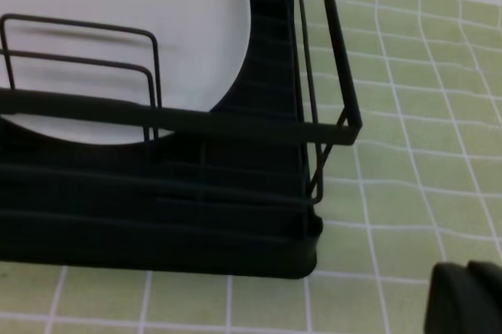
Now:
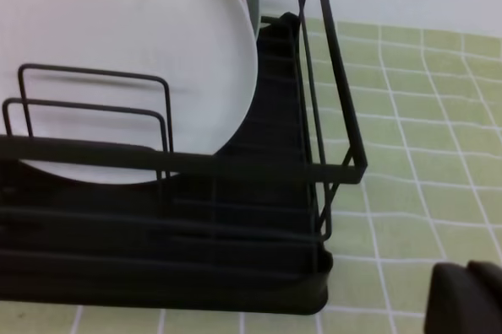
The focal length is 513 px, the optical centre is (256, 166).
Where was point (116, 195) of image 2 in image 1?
[102, 155]
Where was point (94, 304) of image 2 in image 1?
[79, 265]
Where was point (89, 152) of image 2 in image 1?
[72, 105]
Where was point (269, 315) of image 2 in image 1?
[257, 279]
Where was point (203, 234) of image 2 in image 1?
[191, 196]
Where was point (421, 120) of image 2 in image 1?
[416, 87]
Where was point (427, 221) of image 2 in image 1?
[418, 189]
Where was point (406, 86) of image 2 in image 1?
[401, 52]
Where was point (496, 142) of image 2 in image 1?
[491, 112]
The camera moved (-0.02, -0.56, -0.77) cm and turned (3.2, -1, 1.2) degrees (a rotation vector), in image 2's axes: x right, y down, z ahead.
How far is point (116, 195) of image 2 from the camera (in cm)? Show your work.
Same point in image 1: (102, 155)
Lens distortion: small
Corrected for the turn = (102, 155) rotated by (-3.2, 1, -1.2) degrees = (112, 187)
Disparity in y = 187 − 195 = -8 px, too small to triangulate
Estimated depth ≈ 34.2 cm
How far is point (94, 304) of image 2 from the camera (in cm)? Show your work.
Same point in image 1: (79, 265)
Lens distortion: small
Corrected for the turn = (79, 265) rotated by (-3.2, 1, -1.2) degrees = (89, 298)
Disparity in y = 298 − 304 = -6 px, too small to triangulate
Estimated depth ≈ 30.2 cm
